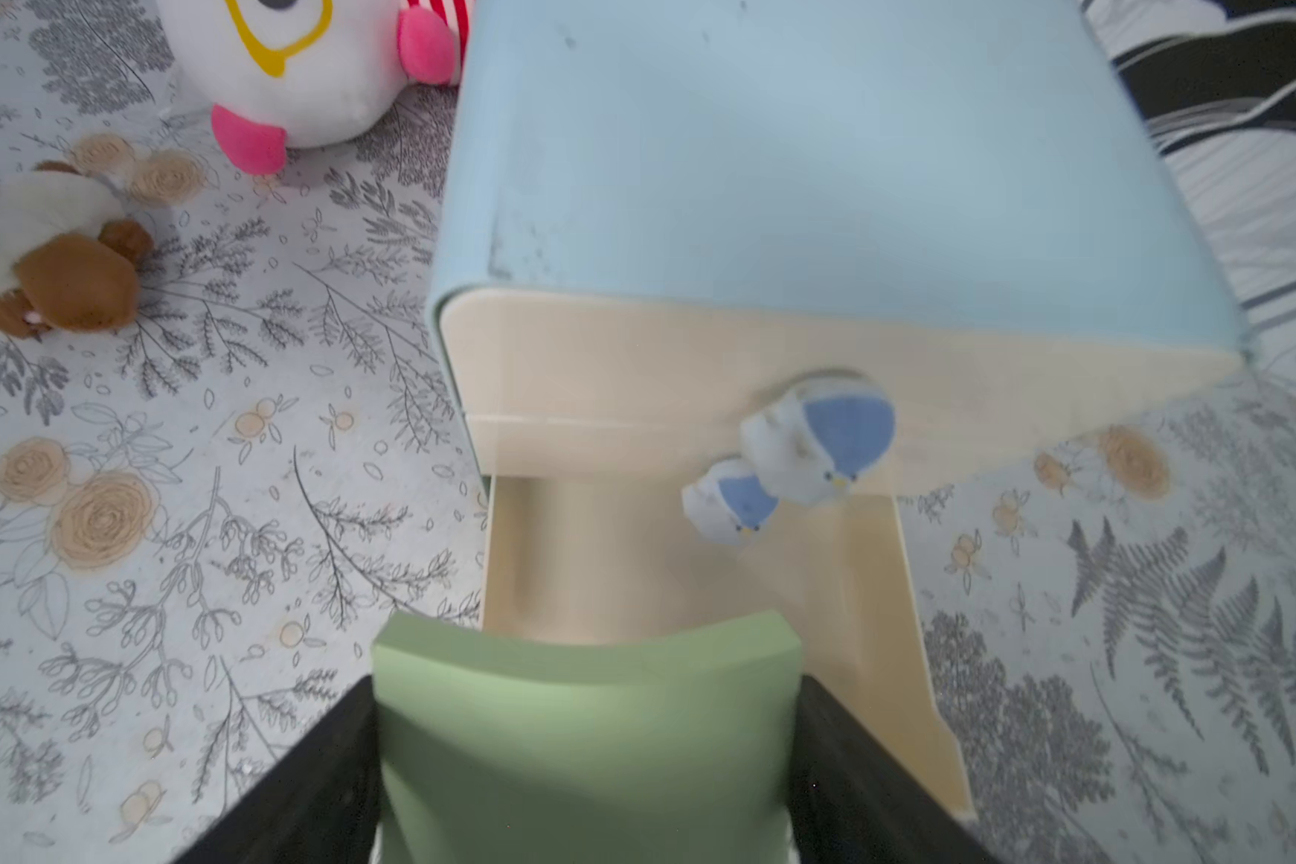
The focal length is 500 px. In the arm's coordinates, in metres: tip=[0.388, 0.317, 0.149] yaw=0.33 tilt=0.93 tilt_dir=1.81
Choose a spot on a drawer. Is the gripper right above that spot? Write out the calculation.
Drawer: pixel (601, 571)
Going straight down, the gripper lands at: (590, 703)
Offset right in the image ≈ 0.021 m
Offset up in the image ≈ 0.047 m
Image right, in the arm's axes = (cos(yaw), sin(yaw)) = (cos(0.33), sin(0.33)) = (0.946, 0.324)
Image up, in the arm's axes = (-sin(yaw), cos(yaw)) = (-0.324, 0.946)
Move = offset right × image right + offset up × image up = 0.021 × (0.946, 0.324) + 0.047 × (-0.324, 0.946) = (0.005, 0.051) m
New position = tip + move = (0.388, 0.317) + (0.005, 0.051) = (0.393, 0.368) m
Length of the move = √(0.005² + 0.051²) = 0.051 m
Lined up (within 0.02 m)? 0.051 ≥ 0.02, so no
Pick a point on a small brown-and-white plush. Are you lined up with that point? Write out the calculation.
Small brown-and-white plush: pixel (36, 248)
Going straight down, the gripper lands at: (590, 703)
Offset right in the image ≈ -0.242 m
Offset up in the image ≈ 0.165 m
Image right, in the arm's axes = (cos(yaw), sin(yaw)) = (cos(0.33), sin(0.33)) = (0.946, 0.324)
Image up, in the arm's axes = (-sin(yaw), cos(yaw)) = (-0.324, 0.946)
Move = offset right × image right + offset up × image up = -0.242 × (0.946, 0.324) + 0.165 × (-0.324, 0.946) = (-0.282, 0.078) m
New position = tip + move = (0.388, 0.317) + (-0.282, 0.078) = (0.106, 0.395) m
Length of the move = √((-0.282)² + 0.078²) = 0.293 m
Lined up (within 0.02 m)? 0.293 ≥ 0.02, so no
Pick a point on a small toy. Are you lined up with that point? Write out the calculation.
Small toy: pixel (303, 50)
Going straight down, the gripper lands at: (590, 703)
Offset right in the image ≈ -0.134 m
Offset up in the image ≈ 0.257 m
Image right, in the arm's axes = (cos(yaw), sin(yaw)) = (cos(0.33), sin(0.33)) = (0.946, 0.324)
Image up, in the arm's axes = (-sin(yaw), cos(yaw)) = (-0.324, 0.946)
Move = offset right × image right + offset up × image up = -0.134 × (0.946, 0.324) + 0.257 × (-0.324, 0.946) = (-0.210, 0.200) m
New position = tip + move = (0.388, 0.317) + (-0.210, 0.200) = (0.178, 0.517) m
Length of the move = √((-0.210)² + 0.200²) = 0.290 m
Lined up (within 0.02 m)? 0.290 ≥ 0.02, so no
